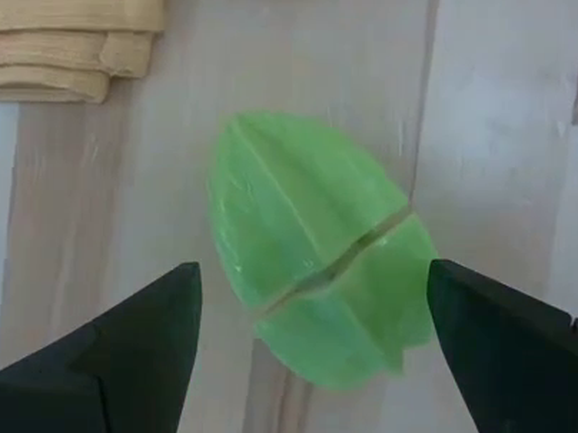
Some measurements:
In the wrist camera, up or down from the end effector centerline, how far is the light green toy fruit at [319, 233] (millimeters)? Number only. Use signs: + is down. -9
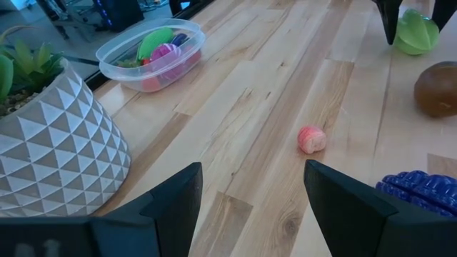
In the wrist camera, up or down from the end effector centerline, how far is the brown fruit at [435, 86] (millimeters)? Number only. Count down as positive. -19
